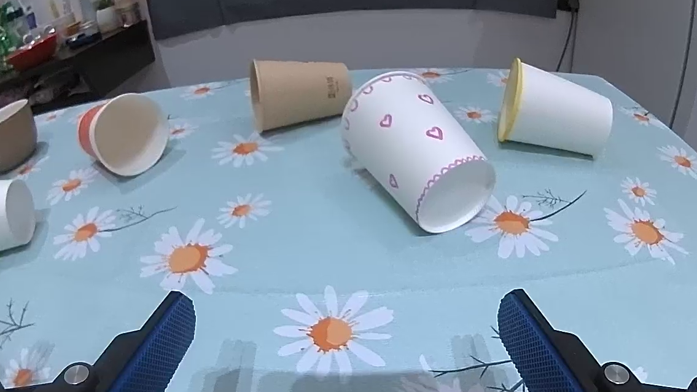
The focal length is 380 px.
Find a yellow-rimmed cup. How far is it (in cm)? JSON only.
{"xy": [555, 118], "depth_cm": 25.7}
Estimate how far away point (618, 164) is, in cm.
26.7
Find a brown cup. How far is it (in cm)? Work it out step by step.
Position in the image: (297, 93)
Edge pixels: (300, 61), (300, 124)
Span in pixels = 124 - 61 = 63 px
Actual span: about 5.7 cm
Depth = focal length * actual span / span in pixels = 380 * 5.7 / 63 = 34.4 cm
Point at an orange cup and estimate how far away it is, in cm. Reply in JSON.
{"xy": [125, 142], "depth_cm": 29.6}
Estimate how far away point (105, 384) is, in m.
0.062
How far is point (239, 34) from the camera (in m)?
0.956
